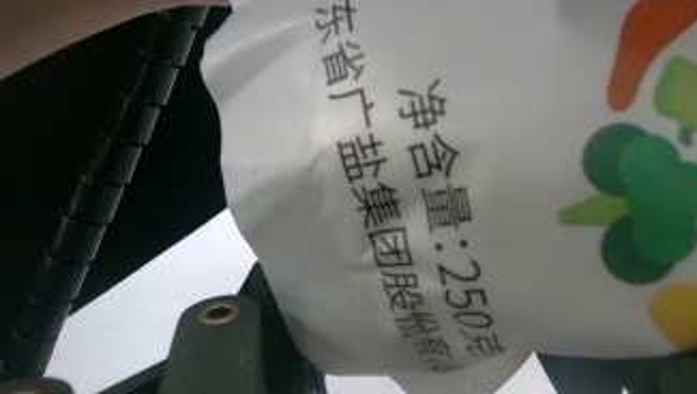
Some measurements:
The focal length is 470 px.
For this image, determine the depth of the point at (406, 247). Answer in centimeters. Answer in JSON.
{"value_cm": 6.2}
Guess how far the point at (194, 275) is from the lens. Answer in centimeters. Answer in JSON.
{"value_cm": 39.5}
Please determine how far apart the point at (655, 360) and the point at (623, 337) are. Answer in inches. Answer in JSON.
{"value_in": 0.2}
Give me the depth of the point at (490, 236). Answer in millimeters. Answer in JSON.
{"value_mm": 58}
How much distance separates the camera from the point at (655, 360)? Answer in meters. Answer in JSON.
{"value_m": 0.057}
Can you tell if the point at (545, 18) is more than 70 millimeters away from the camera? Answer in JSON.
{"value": false}
